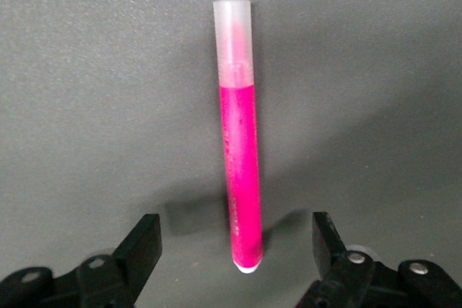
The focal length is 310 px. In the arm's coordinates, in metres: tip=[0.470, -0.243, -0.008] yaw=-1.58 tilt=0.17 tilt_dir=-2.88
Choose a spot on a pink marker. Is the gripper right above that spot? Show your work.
Pink marker: at (232, 13)
Spot straight below the gripper: (237, 237)
Error right in the image ≈ 0.001 m
Error up in the image ≈ 0.112 m
Image right, in the arm's axes = (cos(yaw), sin(yaw)) = (cos(-1.58), sin(-1.58)) = (-0.009, -1.000)
Image up, in the arm's axes = (-sin(yaw), cos(yaw)) = (1.000, -0.009)
Move = error right * image right + error up * image up = 0.001 * (-0.009, -1.000) + 0.112 * (1.000, -0.009) = (0.112, -0.002) m
Goal = tip + move = (0.470, -0.243) + (0.112, -0.002) = (0.582, -0.245) m
Length of the move = sqrt(0.112^2 + (-0.002)^2) = 0.112 m
Lined up (within 0.02 m)? 0.112 >= 0.02, so no
